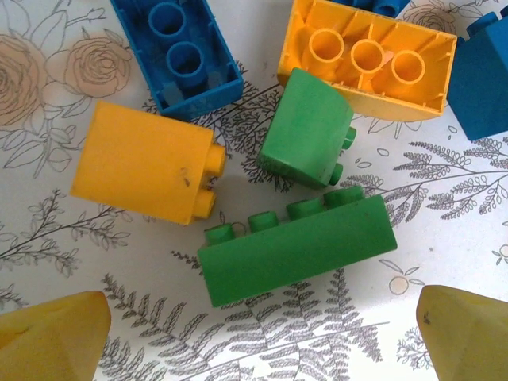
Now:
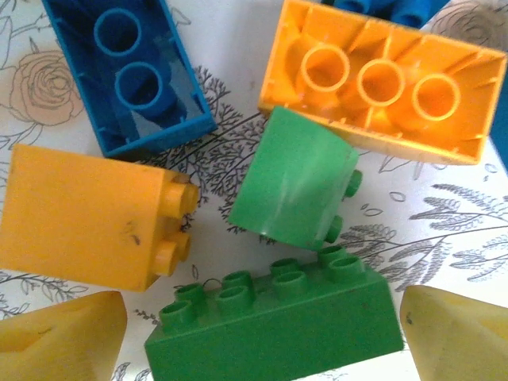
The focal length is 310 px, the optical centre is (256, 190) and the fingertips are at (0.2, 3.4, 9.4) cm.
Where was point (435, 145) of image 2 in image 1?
[409, 101]
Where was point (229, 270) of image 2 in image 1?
[251, 213]
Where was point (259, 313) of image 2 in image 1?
[285, 224]
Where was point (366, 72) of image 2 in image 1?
[356, 49]
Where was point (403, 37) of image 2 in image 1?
[382, 23]
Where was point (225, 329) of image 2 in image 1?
[260, 236]
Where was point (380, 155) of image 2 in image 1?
[369, 118]
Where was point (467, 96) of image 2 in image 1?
[431, 67]
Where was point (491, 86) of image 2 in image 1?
[447, 59]
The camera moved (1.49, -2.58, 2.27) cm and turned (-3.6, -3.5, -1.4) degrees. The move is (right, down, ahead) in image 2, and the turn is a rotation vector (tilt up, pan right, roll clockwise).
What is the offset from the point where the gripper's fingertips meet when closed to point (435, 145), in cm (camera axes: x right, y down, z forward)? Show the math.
Same point in image 1: (409, 101)
Lens distortion: small
Without the rotation = (409, 101) rotated by (3.6, 3.5, 1.4) degrees = (439, 80)
Disparity in y = 80 - 145 = -65 px
Pixels from centre = 80 - 190 = -110 px
Depth = (focal length × move down - pixels from centre × move ahead) / disparity = (310 × (-2.58) - (-110) × 2.27) / (-65) = (-799.8 - (-249.7)) / (-65) = -550.1 / (-65) = 8.5 cm
Right of the camera = (x - centre x) × depth / focal length = (435 - 256) × 8.5 / 310 = 4.9 cm
Down from the camera = (y - centre y) × depth / focal length = (145 - 190) × 8.5 / 310 = -1.2 cm
Offset = (right, down, depth) - fingertips = (4.9, -1.2, 8.5) - (0.2, 3.4, 9.4) = (4.7, -4.6, -0.9) cm
Would the fingertips close on that exact spot? no
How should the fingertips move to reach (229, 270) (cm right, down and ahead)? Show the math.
Same point in image 1: (251, 213)
Lens distortion: small
Without the rotation = (251, 213) rotated by (3.6, 3.5, 1.4) degrees = (270, 194)
Disparity in y = 194 - 270 = -76 px
Pixels from centre = 194 - 190 = 4 px
Depth = (focal length × move down - pixels from centre × move ahead) / disparity = (310 × (-2.58) - 4 × 2.27) / (-76) = (-799.8 - 9.08) / (-76) = -808.88 / (-76) = 10.6 cm
Right of the camera = (x - centre x) × depth / focal length = (229 - 256) × 10.6 / 310 = -0.9 cm
Down from the camera = (y - centre y) × depth / focal length = (270 - 190) × 10.6 / 310 = 2.7 cm
Offset = (right, down, depth) - fingertips = (-0.9, 2.7, 10.6) - (0.2, 3.4, 9.4) = (-1.1, -0.7, 1.2) cm
Would the fingertips close on that exact spot? maybe
